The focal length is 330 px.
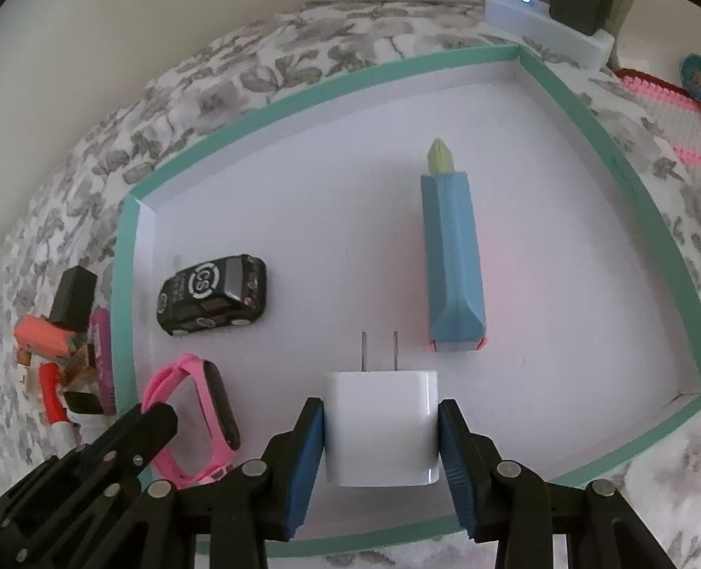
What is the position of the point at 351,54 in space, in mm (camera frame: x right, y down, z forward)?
(-4, -191, 222)

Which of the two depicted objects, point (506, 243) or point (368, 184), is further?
point (368, 184)

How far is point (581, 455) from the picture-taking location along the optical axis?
0.331 feet

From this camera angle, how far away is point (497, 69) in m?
0.17

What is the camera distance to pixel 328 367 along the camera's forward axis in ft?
0.47

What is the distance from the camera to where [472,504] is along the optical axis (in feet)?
0.20

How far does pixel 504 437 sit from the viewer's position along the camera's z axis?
0.11 m

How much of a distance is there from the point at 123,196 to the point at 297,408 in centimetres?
26.4

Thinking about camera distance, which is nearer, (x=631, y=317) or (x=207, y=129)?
(x=631, y=317)

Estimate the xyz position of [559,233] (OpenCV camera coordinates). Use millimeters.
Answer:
(101, -28, 136)

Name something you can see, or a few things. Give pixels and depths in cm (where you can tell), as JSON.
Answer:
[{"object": "white plug charger", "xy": [380, 425], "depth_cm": 10.0}, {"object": "black toy car", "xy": [215, 294], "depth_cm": 14.1}, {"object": "pink watch", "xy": [201, 414]}]

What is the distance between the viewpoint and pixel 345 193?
0.569 feet

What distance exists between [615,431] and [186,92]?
1.482 ft

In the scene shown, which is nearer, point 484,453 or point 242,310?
point 484,453

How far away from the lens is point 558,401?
11.2 cm

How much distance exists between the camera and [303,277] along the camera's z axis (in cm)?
16.3

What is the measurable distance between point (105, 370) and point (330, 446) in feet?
0.61
